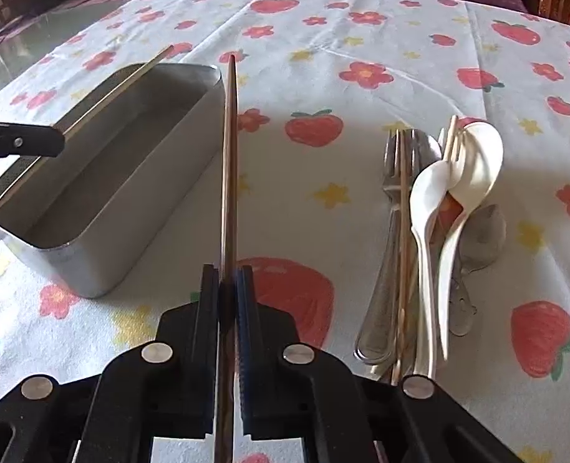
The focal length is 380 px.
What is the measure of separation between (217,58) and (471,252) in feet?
1.182

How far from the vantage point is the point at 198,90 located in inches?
12.67

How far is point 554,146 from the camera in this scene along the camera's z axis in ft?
0.911

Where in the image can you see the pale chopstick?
(117,91)

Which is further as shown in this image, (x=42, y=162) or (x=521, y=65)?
(x=521, y=65)

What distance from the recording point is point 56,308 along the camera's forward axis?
22.2cm

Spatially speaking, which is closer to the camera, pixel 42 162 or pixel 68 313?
pixel 68 313

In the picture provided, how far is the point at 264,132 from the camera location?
321 millimetres

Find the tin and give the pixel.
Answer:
(117, 188)

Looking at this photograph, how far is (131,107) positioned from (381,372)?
32.6cm

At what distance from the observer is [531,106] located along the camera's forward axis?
1.035 ft

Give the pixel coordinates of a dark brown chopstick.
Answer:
(229, 163)

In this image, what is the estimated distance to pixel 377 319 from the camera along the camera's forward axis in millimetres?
198

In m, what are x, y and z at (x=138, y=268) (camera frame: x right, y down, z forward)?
(-0.096, 0.026, 0.240)

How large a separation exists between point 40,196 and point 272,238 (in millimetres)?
199

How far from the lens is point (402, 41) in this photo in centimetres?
41.4

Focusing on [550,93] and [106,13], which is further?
[106,13]

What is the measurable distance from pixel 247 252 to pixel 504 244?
17.1 cm

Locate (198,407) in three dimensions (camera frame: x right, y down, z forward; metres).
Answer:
(-0.016, 0.037, 0.072)

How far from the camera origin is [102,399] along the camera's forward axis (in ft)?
0.211
